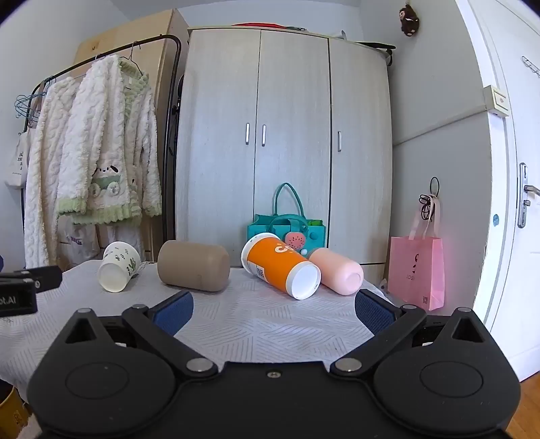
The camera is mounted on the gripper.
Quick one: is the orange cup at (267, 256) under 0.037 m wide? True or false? false
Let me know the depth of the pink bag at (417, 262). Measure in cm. 84.6 cm
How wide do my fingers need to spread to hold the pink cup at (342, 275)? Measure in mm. 56 mm
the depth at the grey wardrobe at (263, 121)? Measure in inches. 40.8 in
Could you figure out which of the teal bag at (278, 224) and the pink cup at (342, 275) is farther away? the teal bag
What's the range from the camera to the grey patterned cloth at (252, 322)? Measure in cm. 29.8 cm
